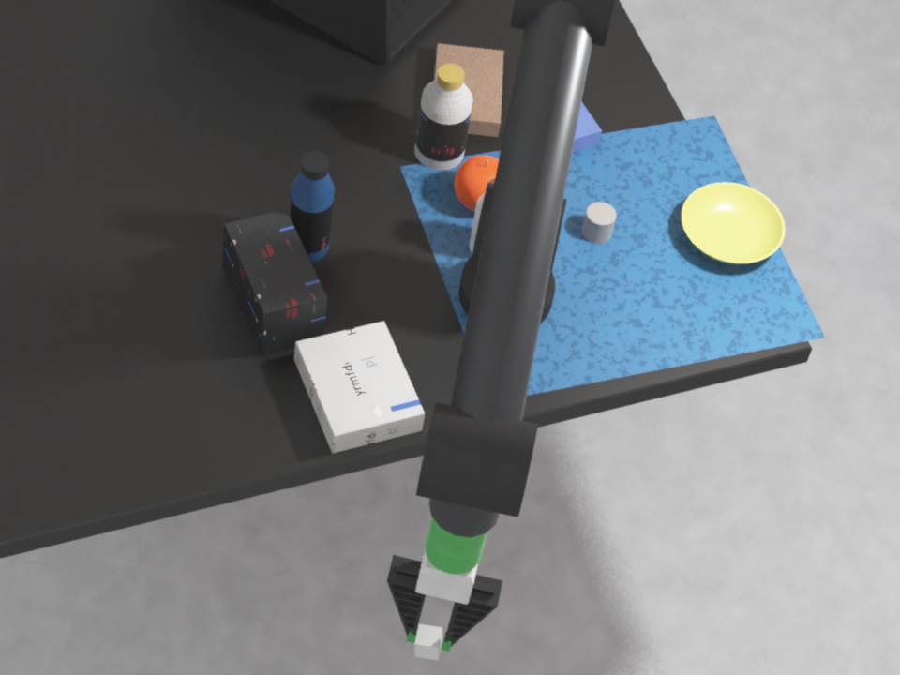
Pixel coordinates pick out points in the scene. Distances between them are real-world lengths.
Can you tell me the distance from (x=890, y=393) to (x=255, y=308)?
1.337 metres

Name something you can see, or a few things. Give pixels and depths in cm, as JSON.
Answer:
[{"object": "box", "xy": [274, 281], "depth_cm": 232.0}, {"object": "bowl", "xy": [732, 223], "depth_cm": 253.5}]

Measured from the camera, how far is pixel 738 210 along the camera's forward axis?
8.349 ft

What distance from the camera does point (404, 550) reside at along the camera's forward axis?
306.7cm

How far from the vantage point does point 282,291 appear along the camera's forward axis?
2314 millimetres

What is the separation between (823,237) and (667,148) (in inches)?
38.00

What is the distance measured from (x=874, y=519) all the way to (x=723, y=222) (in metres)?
0.819

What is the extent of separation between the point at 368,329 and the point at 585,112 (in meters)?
0.428

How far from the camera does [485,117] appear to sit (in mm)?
2566

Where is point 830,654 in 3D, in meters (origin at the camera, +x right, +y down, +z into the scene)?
(0.529, 0.442, 3.039)

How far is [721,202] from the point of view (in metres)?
2.545

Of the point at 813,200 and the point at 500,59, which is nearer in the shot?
the point at 500,59

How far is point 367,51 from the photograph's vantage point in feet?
8.624

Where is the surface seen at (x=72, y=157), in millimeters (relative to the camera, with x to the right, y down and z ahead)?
(-431, -206, 2496)

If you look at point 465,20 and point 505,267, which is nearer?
point 505,267

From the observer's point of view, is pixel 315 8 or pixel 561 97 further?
pixel 315 8

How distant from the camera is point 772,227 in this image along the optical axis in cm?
252.3

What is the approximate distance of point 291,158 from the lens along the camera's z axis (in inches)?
99.56
